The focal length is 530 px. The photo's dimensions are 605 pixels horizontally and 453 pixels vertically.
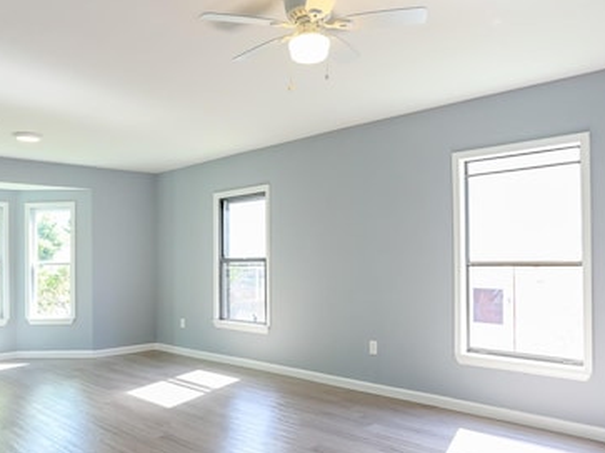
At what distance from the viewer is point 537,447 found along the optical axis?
11.8 feet

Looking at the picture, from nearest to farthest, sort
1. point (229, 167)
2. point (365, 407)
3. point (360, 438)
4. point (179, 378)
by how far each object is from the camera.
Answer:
point (360, 438) → point (365, 407) → point (179, 378) → point (229, 167)

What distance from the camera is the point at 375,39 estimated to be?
324 centimetres

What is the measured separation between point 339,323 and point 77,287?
372 centimetres

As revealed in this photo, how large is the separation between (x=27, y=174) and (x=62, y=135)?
1.53 metres

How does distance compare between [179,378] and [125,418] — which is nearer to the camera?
[125,418]

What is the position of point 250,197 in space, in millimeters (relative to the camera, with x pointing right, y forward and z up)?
(-646, 6401, 343)

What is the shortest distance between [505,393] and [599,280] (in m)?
1.10

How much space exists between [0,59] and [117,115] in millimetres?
1385

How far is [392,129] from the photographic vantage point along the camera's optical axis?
5009 millimetres

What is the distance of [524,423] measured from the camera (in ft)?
13.4

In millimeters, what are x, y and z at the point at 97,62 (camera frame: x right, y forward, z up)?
(-1337, 3389, 1059)

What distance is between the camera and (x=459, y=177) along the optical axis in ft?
15.0

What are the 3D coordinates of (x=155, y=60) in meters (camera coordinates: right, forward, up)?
(-0.95, 3.40, 1.06)

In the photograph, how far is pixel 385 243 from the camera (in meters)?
5.00

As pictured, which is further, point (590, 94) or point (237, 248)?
point (237, 248)

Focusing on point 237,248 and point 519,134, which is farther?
point 237,248

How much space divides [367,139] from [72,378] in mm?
4005

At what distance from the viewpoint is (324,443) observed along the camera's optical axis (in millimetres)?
3615

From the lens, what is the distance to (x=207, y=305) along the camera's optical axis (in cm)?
676

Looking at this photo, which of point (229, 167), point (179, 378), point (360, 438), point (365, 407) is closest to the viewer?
point (360, 438)

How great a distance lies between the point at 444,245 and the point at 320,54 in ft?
8.08

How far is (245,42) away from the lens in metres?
3.18
